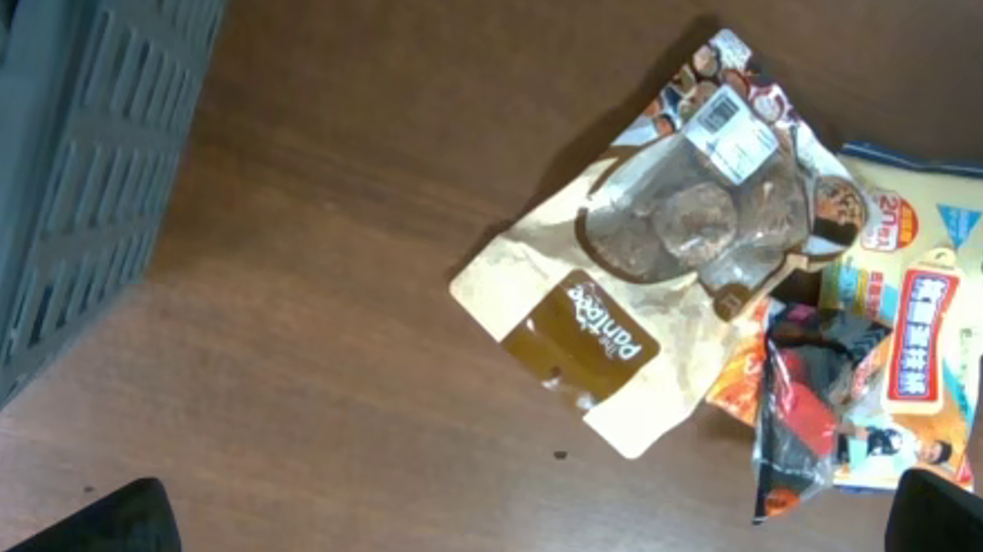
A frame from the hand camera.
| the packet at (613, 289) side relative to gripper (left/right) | Right |
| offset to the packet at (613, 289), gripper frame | 42 mm to the right, then 128 mm down, then 297 mm forward |
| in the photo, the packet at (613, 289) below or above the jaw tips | Above |
